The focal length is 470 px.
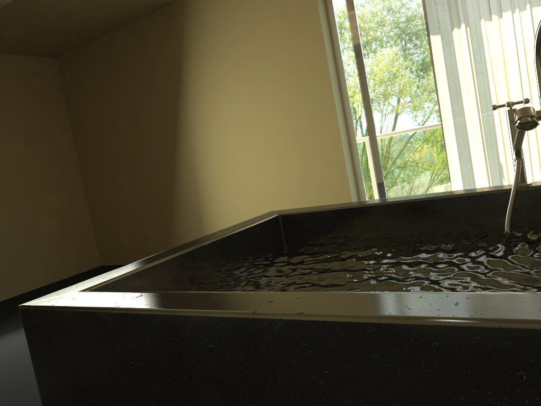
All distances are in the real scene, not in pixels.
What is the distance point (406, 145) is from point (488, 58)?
2.98 feet

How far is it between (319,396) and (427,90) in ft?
11.4

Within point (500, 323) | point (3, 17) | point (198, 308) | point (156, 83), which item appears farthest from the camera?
point (156, 83)

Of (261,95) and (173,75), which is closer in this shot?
(261,95)

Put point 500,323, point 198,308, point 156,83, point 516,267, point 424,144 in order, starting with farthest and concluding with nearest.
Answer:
point 156,83 > point 424,144 > point 516,267 > point 198,308 > point 500,323

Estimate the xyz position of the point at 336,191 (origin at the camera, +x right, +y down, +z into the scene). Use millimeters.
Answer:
(575, -42, 4093)

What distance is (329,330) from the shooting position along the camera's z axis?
62 cm

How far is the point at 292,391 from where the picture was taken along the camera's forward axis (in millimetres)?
672

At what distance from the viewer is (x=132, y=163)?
5393mm

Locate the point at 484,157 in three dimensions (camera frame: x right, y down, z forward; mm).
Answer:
(1551, -276, 3401)

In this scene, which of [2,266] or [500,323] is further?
[2,266]

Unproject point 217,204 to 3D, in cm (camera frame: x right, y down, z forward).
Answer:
(-55, 9, 483)

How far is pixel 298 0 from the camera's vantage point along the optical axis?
13.1 feet

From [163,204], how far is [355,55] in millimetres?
2636

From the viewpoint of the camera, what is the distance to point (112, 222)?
18.9ft

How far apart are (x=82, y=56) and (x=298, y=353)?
5.69m

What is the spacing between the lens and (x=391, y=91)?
3.87 metres

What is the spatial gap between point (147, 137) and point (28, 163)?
4.75ft

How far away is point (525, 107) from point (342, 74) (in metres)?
3.00

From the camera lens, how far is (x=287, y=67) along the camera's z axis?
4143 mm

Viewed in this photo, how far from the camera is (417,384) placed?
0.57m

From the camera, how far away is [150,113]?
5.11 m

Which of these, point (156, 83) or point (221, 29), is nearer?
point (221, 29)
